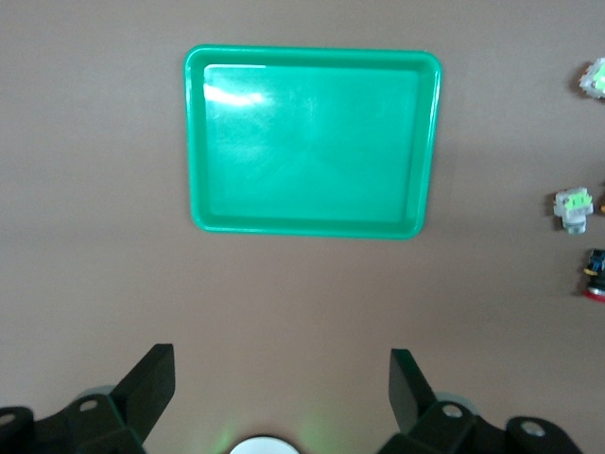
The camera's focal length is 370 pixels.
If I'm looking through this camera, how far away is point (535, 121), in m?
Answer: about 0.510 m
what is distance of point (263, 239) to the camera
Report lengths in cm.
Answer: about 56.8 cm
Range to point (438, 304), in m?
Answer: about 0.595 m
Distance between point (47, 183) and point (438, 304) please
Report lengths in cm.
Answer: about 63.6 cm
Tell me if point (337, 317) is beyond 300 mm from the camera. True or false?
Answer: true
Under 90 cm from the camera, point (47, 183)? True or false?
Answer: true
